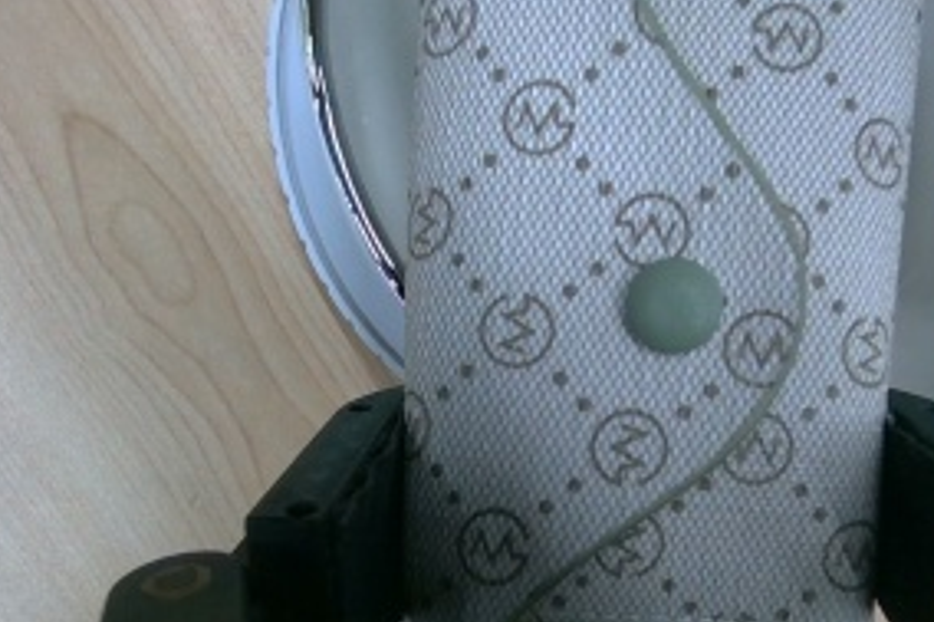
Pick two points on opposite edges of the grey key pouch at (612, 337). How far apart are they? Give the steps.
Physical size ≈ 5.5 cm
Endpoints: (405, 335), (888, 341)
Size in the image = sqrt((888 - 405)^2 + (341 - 335)^2) = 483 px
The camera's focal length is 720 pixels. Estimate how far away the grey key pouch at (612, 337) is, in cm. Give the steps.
Distance from the camera = focal length * physical size / size in the image = 720 * 5.5 / 483 = 8.2 cm
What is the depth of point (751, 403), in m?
0.081
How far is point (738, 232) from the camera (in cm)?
7.9
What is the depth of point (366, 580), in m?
0.074
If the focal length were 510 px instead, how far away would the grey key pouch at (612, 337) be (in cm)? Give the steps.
Distance from the camera = focal length * physical size / size in the image = 510 * 5.5 / 483 = 5.8 cm
